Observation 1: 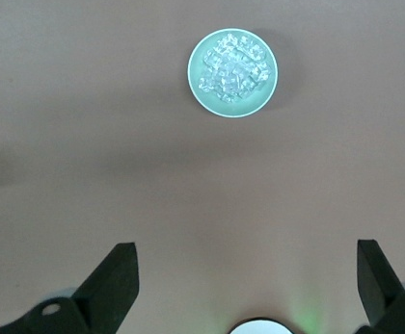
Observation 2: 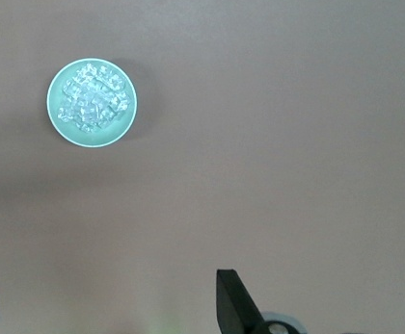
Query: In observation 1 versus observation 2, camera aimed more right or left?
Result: left
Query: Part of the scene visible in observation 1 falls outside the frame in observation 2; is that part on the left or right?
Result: left
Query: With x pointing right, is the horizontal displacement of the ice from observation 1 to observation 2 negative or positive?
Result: negative
